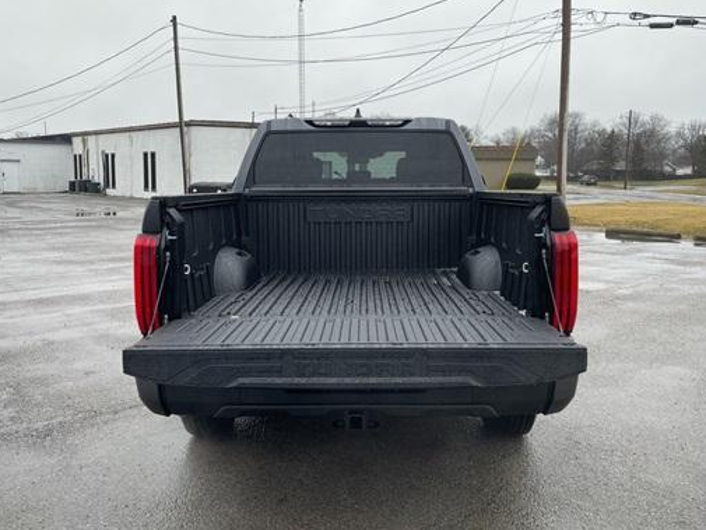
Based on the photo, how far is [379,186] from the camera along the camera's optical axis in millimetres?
4954

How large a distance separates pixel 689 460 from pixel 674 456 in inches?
3.4

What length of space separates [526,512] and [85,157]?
48474 millimetres

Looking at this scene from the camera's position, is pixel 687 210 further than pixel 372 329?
Yes

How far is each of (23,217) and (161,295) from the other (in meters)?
24.0

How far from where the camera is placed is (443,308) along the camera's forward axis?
3570 mm

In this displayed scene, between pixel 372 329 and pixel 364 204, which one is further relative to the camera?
pixel 364 204

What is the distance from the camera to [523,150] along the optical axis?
53241 millimetres

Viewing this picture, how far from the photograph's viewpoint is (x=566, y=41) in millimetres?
17865

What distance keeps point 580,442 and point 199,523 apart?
2.44 m

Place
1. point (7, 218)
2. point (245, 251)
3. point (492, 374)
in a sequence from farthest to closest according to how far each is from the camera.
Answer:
point (7, 218) > point (245, 251) > point (492, 374)

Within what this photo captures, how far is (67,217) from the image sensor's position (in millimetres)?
24138

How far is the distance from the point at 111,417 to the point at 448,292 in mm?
2562

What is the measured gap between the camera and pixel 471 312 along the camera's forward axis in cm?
345

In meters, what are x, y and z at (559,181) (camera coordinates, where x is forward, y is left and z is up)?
(18.06, -6.15, 2.50)

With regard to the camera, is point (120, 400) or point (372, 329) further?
point (120, 400)

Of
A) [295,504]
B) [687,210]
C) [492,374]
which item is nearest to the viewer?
[492,374]

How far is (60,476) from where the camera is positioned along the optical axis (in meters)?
3.57

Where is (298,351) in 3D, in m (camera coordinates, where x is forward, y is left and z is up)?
(2.74, 0.24, -0.38)

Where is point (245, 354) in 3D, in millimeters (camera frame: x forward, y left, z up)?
(2747, 480, -398)

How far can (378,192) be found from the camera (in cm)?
467

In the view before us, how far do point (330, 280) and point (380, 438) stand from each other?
117 cm

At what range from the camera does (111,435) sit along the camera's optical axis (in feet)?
13.5
